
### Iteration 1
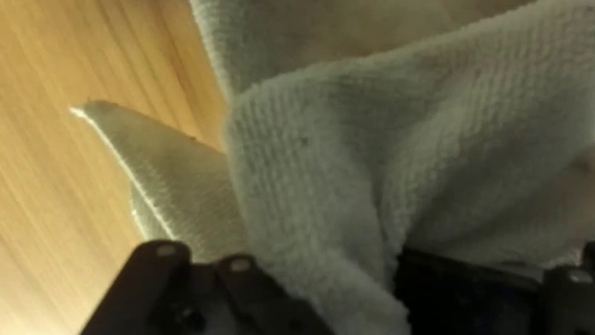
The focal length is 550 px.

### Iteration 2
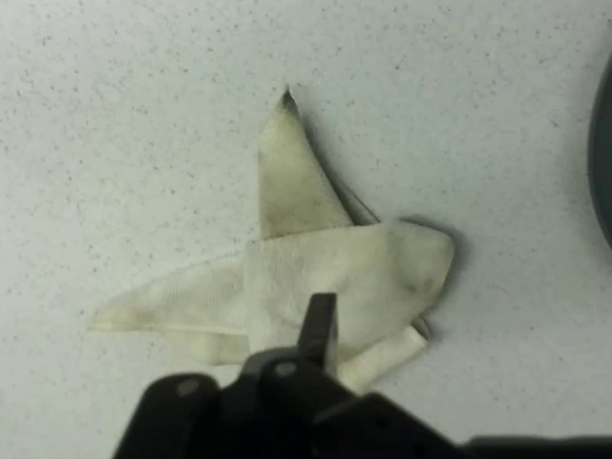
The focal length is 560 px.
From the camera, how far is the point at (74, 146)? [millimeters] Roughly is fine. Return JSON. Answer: {"result_mm": 366}
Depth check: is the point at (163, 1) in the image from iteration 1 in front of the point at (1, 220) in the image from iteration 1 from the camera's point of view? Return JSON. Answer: {"result": true}
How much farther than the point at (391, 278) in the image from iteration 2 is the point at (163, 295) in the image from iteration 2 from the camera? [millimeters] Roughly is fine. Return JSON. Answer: {"result_mm": 64}
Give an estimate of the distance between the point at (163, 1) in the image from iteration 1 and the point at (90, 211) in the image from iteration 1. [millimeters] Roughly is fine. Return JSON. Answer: {"result_mm": 107}
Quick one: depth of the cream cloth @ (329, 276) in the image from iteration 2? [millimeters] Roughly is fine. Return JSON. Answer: {"result_mm": 349}
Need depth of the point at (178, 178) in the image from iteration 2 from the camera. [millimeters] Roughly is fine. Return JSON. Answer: {"result_mm": 365}
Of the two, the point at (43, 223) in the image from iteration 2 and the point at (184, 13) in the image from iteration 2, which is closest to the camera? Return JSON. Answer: {"result": "point at (184, 13) in the image from iteration 2"}
